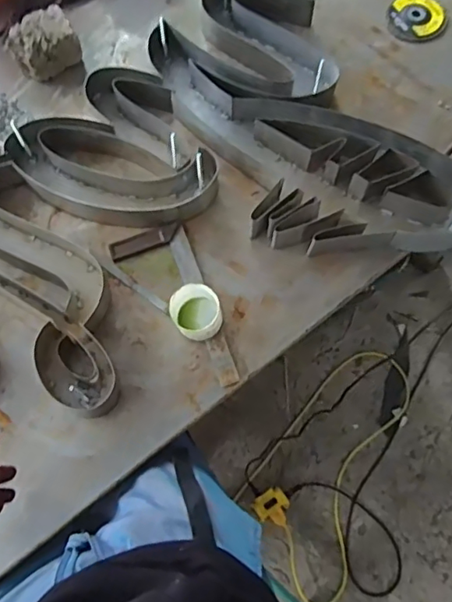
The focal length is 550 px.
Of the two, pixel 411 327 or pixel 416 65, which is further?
pixel 411 327

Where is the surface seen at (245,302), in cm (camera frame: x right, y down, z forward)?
(2.6, 0.2, 76.8)

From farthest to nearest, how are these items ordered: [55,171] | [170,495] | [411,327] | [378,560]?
[411,327], [378,560], [55,171], [170,495]

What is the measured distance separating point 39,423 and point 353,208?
0.540 metres

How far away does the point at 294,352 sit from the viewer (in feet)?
5.107

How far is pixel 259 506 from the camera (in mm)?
1360

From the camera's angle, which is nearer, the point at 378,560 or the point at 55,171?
the point at 55,171

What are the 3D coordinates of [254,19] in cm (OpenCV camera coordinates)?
(4.7, -47.4, 92.8)

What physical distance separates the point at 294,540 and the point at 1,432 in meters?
0.890

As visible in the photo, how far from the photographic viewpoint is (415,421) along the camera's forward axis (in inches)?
57.85

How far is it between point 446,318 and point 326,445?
18.89 inches

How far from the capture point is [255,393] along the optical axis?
4.964ft

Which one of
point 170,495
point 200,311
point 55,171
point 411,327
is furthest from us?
point 411,327

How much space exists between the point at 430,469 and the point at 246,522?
0.916 metres

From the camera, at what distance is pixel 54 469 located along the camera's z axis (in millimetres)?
686

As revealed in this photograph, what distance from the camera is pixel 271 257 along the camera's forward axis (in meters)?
0.801

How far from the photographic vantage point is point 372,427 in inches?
57.99

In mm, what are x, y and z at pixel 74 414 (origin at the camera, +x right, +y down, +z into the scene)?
(-200, 150, 709)

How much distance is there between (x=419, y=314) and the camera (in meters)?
1.552

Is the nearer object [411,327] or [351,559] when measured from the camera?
[351,559]

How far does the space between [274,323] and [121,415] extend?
0.238 m

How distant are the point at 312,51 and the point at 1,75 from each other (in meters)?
0.525

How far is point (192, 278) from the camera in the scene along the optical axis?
2.566ft
